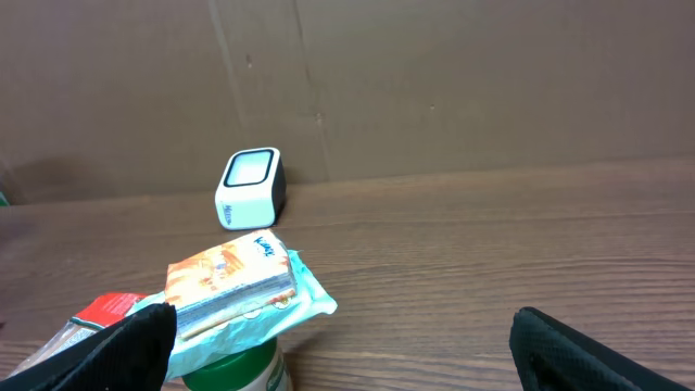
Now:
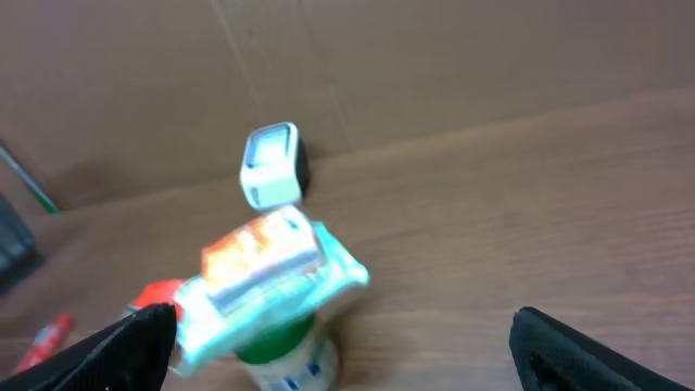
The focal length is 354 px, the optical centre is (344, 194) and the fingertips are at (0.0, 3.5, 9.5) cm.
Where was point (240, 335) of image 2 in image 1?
[194, 359]
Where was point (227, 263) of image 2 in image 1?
[193, 280]
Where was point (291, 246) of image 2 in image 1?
[263, 270]
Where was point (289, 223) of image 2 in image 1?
[264, 246]
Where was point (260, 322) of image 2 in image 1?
[217, 346]
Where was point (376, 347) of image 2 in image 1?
[334, 385]
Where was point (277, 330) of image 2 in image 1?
[234, 358]
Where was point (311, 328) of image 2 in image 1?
[270, 358]
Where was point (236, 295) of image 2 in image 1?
[197, 316]
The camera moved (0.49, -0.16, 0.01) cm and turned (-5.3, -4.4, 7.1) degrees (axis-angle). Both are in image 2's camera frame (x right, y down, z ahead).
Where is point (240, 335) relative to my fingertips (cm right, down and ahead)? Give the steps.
In image 1: (194, 359)
Lens distortion: small
Corrected for the turn = (194, 359) rotated by (5.3, 4.4, -7.1) degrees = (248, 331)
Disparity in x = 248 - 240 = 8 px, too small to triangulate
Depth by eye ~ 21.7 cm
Right of the camera = (x - centre x) * depth / focal length = (240 - 344) * 21.7 / 354 = -6.4 cm
Down from the camera = (y - centre y) * depth / focal length = (335 - 194) * 21.7 / 354 = 8.6 cm
Offset = (right, down, depth) - fingertips = (-6.4, 8.6, 21.7) - (0.0, 3.5, 9.5) = (-6.4, 5.1, 12.2) cm
If I closed now, would that point be between the fingertips? no
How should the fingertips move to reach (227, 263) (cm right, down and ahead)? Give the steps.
In image 1: (193, 280)
Lens distortion: small
Corrected for the turn = (193, 280) rotated by (5.3, 4.4, -7.1) degrees = (236, 260)
Disparity in x = 236 - 227 = 9 px, too small to triangulate
Depth by eye ~ 22.5 cm
Right of the camera = (x - centre x) * depth / focal length = (227 - 344) * 22.5 / 354 = -7.4 cm
Down from the camera = (y - centre y) * depth / focal length = (263 - 194) * 22.5 / 354 = 4.4 cm
Offset = (right, down, depth) - fingertips = (-7.4, 4.4, 22.5) - (0.0, 3.5, 9.5) = (-7.4, 0.9, 13.0) cm
If I closed now, would that point be between the fingertips? no
